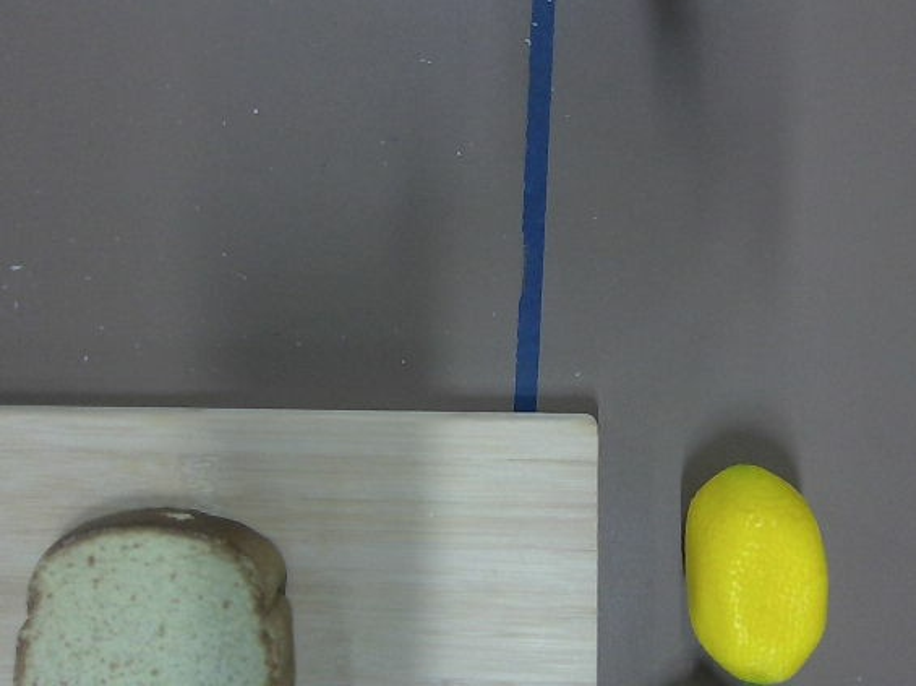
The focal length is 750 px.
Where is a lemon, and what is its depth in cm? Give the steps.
Pixel: (754, 573)
Edge pixels: (686, 574), (827, 574)
Size in the image = 827 - 686 = 141 px
Physical size ≈ 5.3 cm
Depth = focal length × physical size / size in the image = 750 × 5.3 / 141 = 28.2 cm
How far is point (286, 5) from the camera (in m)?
0.329
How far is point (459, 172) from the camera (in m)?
0.328
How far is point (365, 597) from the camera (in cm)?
32.5
